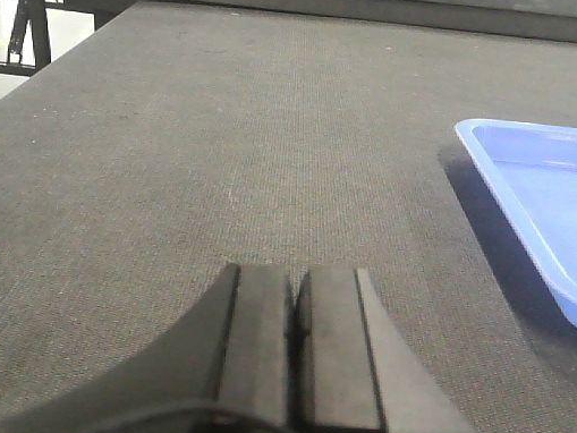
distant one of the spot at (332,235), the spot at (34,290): the spot at (332,235)
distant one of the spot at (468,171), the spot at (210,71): the spot at (210,71)
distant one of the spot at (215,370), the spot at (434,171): the spot at (434,171)
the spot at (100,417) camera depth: 66 mm
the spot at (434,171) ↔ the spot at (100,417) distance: 429 mm
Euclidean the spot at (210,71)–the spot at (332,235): 348 mm
